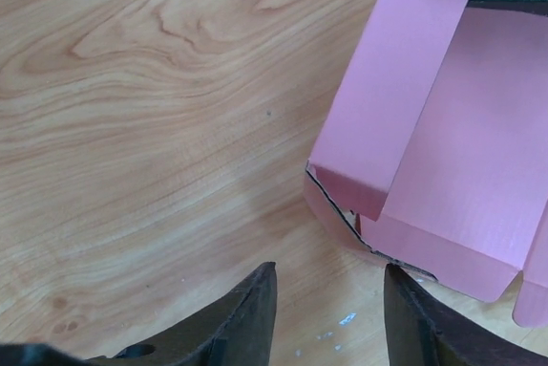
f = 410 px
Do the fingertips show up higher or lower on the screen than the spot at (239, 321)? Higher
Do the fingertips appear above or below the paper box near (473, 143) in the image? Below
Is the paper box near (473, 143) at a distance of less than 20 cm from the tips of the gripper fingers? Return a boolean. True
